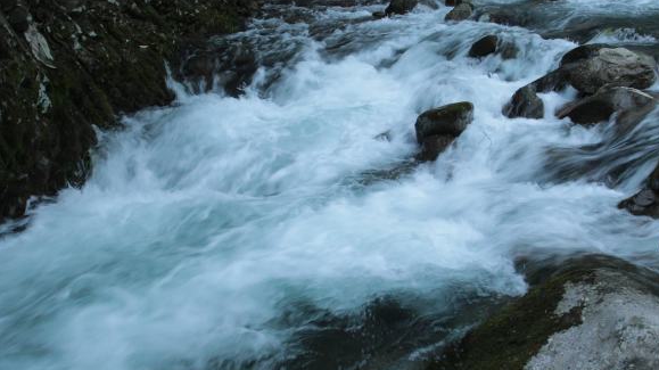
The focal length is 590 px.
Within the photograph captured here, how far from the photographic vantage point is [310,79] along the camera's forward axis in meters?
11.0

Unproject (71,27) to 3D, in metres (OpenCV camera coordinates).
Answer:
(-3.91, -2.38, 8.99)

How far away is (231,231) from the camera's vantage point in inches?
265

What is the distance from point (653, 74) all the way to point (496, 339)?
262 inches

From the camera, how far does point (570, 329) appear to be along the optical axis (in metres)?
3.24

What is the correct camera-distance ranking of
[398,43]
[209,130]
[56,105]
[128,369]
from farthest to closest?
[398,43] → [209,130] → [56,105] → [128,369]

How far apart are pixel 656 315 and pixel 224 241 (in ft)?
14.4

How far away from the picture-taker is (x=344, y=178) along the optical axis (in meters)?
7.78

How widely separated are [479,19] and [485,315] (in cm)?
1027

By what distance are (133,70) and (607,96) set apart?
7.18 metres

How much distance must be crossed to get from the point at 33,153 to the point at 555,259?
595 cm

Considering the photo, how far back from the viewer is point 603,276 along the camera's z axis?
139 inches

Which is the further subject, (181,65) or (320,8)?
(320,8)

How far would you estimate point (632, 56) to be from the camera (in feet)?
28.4

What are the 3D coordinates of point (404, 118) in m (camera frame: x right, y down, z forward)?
(1.19, -1.04, 9.38)

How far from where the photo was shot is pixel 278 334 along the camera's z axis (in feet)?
15.5

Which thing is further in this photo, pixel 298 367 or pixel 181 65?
pixel 181 65

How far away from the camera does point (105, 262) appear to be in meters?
6.32

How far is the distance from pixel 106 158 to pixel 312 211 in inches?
128

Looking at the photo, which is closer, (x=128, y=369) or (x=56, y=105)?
(x=128, y=369)

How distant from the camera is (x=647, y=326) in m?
3.09

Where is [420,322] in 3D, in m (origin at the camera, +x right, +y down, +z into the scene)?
(0.70, 1.05, 4.56)

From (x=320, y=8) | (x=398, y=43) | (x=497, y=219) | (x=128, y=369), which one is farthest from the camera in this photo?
(x=320, y=8)
